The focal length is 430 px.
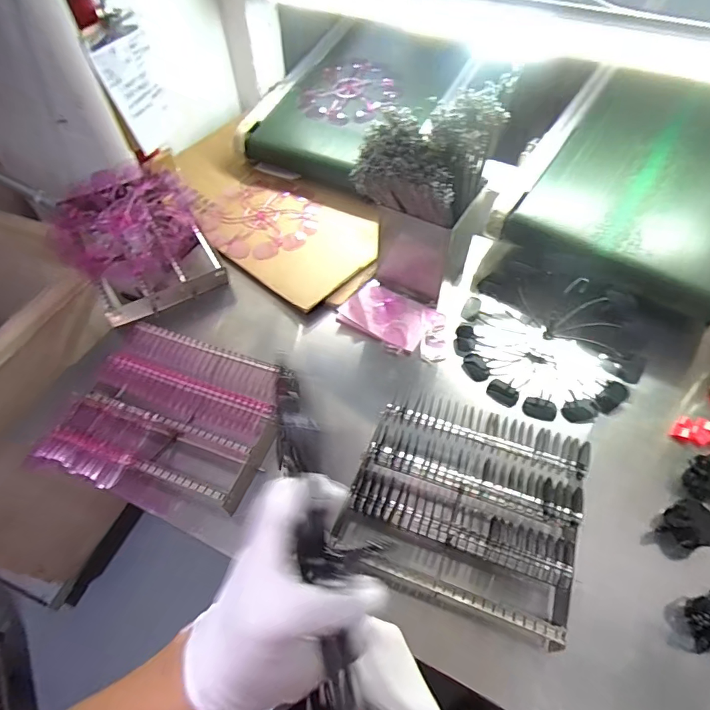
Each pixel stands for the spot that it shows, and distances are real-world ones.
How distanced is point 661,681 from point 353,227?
54.62 inches

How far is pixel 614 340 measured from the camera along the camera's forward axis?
0.80 m

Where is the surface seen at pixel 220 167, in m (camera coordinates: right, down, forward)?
(-0.342, -0.477, 1.101)

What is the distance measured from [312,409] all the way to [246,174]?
2.141 ft

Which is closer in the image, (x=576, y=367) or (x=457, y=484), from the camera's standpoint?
(x=457, y=484)

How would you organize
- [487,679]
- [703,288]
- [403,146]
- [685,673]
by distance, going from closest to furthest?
[487,679]
[403,146]
[703,288]
[685,673]

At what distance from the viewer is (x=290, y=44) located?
4.038 feet

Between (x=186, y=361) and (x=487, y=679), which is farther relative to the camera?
(x=186, y=361)

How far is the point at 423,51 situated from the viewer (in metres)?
1.27

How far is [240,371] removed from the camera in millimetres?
919

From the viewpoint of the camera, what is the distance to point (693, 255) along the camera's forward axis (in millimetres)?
792

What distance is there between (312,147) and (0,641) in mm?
1522

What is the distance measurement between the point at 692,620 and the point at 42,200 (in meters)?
1.51

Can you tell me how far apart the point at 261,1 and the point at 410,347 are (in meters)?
0.98

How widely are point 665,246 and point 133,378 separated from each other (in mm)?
1001

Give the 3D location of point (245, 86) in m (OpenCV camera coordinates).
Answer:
(-0.325, -0.797, 1.286)

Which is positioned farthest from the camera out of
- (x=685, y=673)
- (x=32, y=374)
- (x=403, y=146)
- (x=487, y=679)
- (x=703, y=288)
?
(x=685, y=673)

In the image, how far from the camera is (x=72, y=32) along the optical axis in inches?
32.30

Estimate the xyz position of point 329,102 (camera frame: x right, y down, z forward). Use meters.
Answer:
(-0.070, -0.691, 1.182)

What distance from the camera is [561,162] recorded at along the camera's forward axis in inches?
36.73

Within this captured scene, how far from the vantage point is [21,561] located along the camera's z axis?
1.05 meters

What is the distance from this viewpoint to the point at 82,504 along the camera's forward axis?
3.514ft

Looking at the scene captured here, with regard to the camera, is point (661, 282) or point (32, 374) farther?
point (32, 374)
